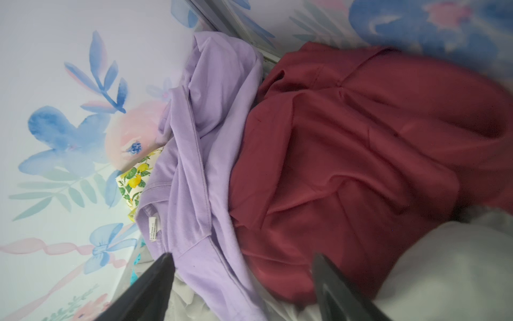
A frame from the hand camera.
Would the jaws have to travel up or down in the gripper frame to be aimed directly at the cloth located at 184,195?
Move down.

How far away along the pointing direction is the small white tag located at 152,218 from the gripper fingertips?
The small white tag located at 152,218: 9.9 cm.

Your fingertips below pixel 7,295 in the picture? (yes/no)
No.

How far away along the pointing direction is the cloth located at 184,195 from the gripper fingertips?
The cloth located at 184,195: 10.6 cm.

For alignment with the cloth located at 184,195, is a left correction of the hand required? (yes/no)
yes

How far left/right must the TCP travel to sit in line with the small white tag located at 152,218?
10.4 cm left.

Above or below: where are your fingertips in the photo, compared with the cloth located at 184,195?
In the photo, the fingertips are below the cloth located at 184,195.

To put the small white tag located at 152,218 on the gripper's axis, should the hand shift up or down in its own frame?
Move the gripper down.

